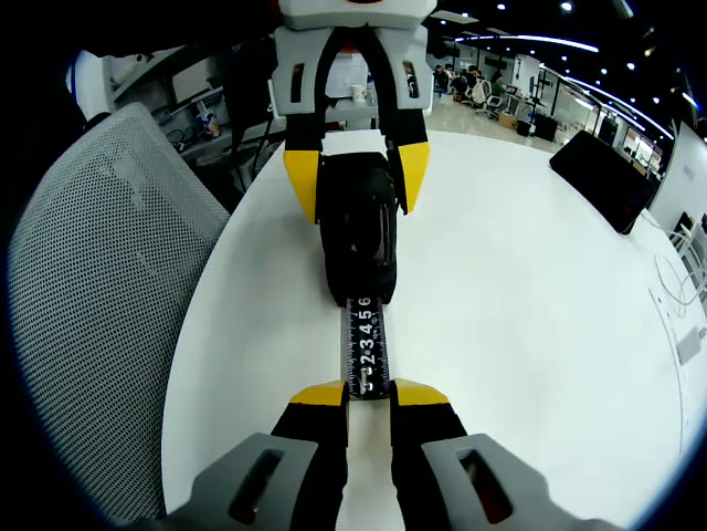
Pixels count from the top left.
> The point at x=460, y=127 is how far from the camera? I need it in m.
~2.66 meters
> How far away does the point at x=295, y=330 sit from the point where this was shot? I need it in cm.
~15 centimeters
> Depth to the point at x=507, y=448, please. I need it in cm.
~9 centimeters
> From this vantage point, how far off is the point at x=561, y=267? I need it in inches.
~7 inches
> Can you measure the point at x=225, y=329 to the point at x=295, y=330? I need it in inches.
~2 inches
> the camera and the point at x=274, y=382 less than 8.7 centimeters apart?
no
